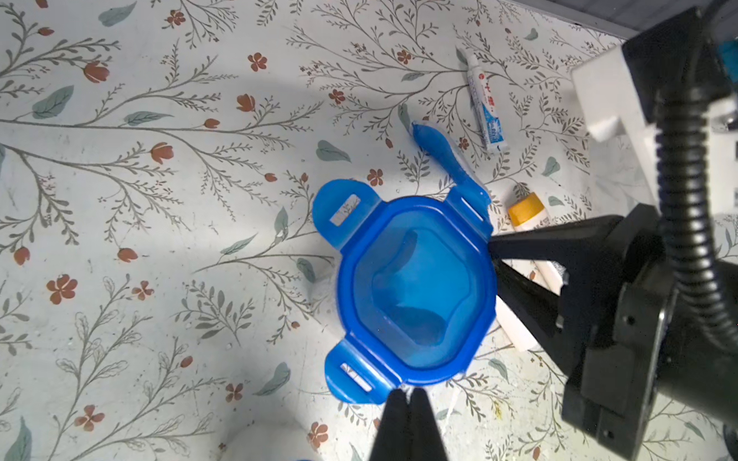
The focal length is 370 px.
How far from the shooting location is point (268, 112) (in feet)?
1.06

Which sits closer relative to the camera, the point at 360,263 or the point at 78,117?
the point at 360,263

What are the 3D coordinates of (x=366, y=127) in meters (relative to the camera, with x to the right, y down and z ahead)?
(-0.001, -0.092, 0.349)

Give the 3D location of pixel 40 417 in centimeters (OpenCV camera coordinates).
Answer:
(-19.7, 10.4, 25.5)

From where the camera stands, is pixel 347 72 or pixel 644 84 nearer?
pixel 644 84

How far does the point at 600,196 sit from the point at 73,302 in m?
0.50

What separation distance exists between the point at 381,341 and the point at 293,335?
0.14 m

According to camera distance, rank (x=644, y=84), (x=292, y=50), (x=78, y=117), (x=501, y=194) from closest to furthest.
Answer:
1. (x=644, y=84)
2. (x=78, y=117)
3. (x=292, y=50)
4. (x=501, y=194)

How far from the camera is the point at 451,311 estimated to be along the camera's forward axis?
0.19 meters

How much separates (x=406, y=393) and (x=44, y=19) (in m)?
0.37

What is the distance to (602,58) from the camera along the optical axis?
0.12 meters

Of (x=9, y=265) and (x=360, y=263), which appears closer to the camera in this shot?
(x=360, y=263)

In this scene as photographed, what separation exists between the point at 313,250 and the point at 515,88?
0.967ft

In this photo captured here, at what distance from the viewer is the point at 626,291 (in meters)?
0.13

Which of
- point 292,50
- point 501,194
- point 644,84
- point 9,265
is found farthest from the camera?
point 501,194

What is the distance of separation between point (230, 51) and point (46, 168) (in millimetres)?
153

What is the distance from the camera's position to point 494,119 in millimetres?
381

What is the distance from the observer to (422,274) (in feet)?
0.61

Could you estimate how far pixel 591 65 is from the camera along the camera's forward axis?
0.12 meters

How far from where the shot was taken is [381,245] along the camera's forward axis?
18.5 cm

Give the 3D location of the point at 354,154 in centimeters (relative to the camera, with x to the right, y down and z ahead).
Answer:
(-1.2, -6.6, 34.1)

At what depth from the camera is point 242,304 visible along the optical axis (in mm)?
296

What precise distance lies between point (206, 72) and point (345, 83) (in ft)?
0.39
